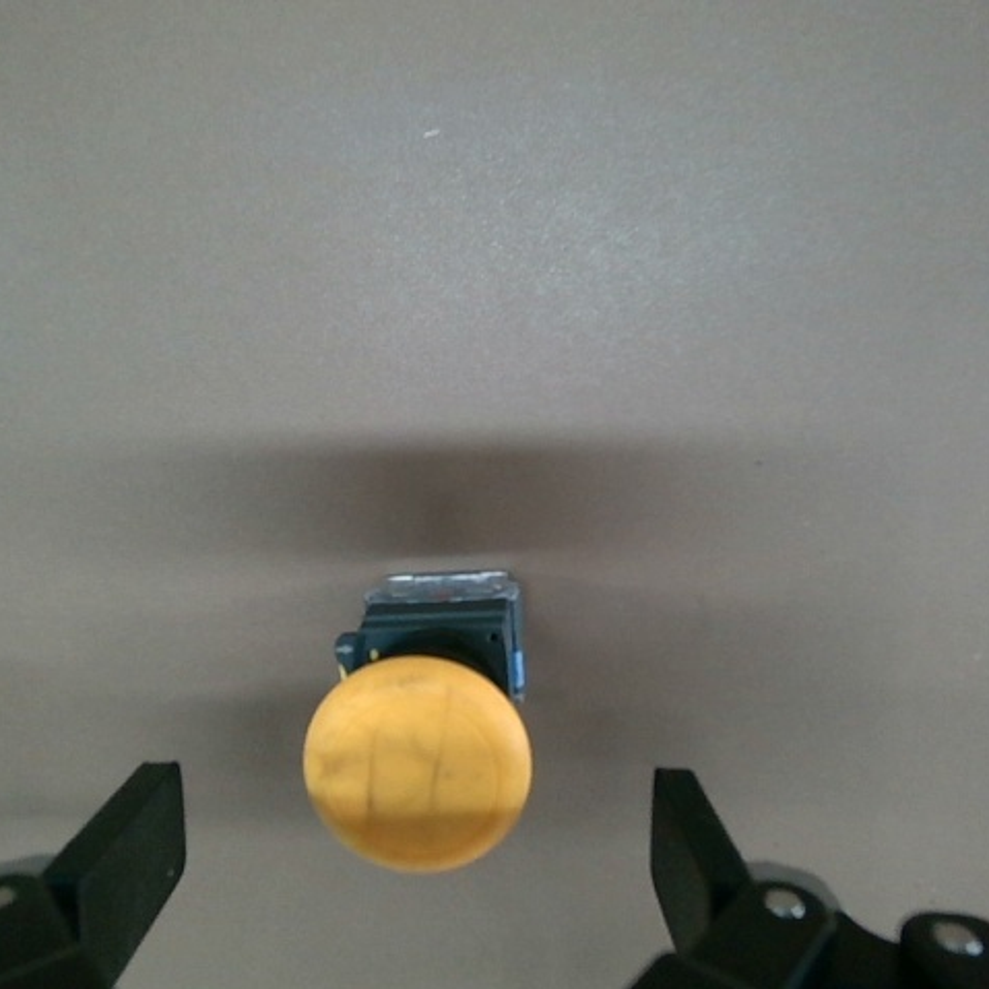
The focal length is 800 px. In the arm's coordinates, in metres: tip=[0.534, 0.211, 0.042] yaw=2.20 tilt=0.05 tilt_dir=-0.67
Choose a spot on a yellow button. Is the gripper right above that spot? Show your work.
Yellow button: pixel (416, 752)
Where the gripper would land: (425, 789)
Offset right in the picture ≈ 0.002 m
Offset up in the picture ≈ 0.021 m
Picture right, in the arm's axes = (cos(yaw), sin(yaw)) = (cos(2.20), sin(2.20)) = (-0.589, 0.808)
Picture up, in the arm's axes = (-sin(yaw), cos(yaw)) = (-0.808, -0.589)
Move = offset right × picture right + offset up × picture up = 0.002 × (-0.589, 0.808) + 0.021 × (-0.808, -0.589) = (-0.018, -0.011) m
Goal = tip + move = (0.534, 0.211) + (-0.018, -0.011) = (0.516, 0.200) m
Length of the move = √((-0.018)² + (-0.011)²) = 0.021 m
Lined up (within 0.02 m)? 0.021 ≥ 0.02, so no
